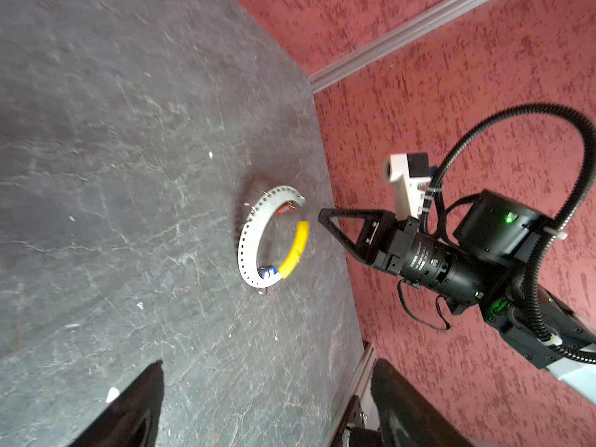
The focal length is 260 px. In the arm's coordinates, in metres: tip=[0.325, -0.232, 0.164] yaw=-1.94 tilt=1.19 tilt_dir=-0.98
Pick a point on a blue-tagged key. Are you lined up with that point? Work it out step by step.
Blue-tagged key: pixel (267, 273)
Going straight down, the gripper lands at: (80, 363)
Gap right in the picture: about 0.198 m
Gap up in the picture: about 0.093 m
Picture right, in the arm's axes = (cos(yaw), sin(yaw)) = (cos(-1.94), sin(-1.94)) = (-0.361, -0.933)
Picture up, in the arm's axes = (-sin(yaw), cos(yaw)) = (0.933, -0.361)
Move = gap right * picture right + gap up * picture up = 0.198 * (-0.361, -0.933) + 0.093 * (0.933, -0.361) = (0.015, -0.218) m
New position = tip + move = (0.325, -0.232) + (0.015, -0.218) = (0.340, -0.450) m
Length of the move = sqrt(0.015^2 + (-0.218)^2) = 0.219 m
Lined up (within 0.02 m)? 0.219 >= 0.02, so no
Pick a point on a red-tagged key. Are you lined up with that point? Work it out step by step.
Red-tagged key: pixel (286, 207)
Going straight down, the gripper lands at: (80, 363)
Gap right in the picture: about 0.206 m
Gap up in the picture: about 0.180 m
Picture right, in the arm's axes = (cos(yaw), sin(yaw)) = (cos(-1.94), sin(-1.94)) = (-0.361, -0.933)
Picture up, in the arm's axes = (-sin(yaw), cos(yaw)) = (0.933, -0.361)
Move = gap right * picture right + gap up * picture up = 0.206 * (-0.361, -0.933) + 0.180 * (0.933, -0.361) = (0.094, -0.257) m
New position = tip + move = (0.325, -0.232) + (0.094, -0.257) = (0.419, -0.489) m
Length of the move = sqrt(0.094^2 + (-0.257)^2) = 0.274 m
Lined up (within 0.02 m)? 0.274 >= 0.02, so no
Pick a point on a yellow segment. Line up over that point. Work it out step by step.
Yellow segment: pixel (295, 250)
Going straight down, the gripper lands at: (80, 363)
Gap right in the picture: about 0.224 m
Gap up in the picture: about 0.124 m
Picture right, in the arm's axes = (cos(yaw), sin(yaw)) = (cos(-1.94), sin(-1.94)) = (-0.361, -0.933)
Picture up, in the arm's axes = (-sin(yaw), cos(yaw)) = (0.933, -0.361)
Move = gap right * picture right + gap up * picture up = 0.224 * (-0.361, -0.933) + 0.124 * (0.933, -0.361) = (0.035, -0.254) m
New position = tip + move = (0.325, -0.232) + (0.035, -0.254) = (0.360, -0.486) m
Length of the move = sqrt(0.035^2 + (-0.254)^2) = 0.256 m
Lined up before the move (within 0.02 m)? 0.256 >= 0.02, so no
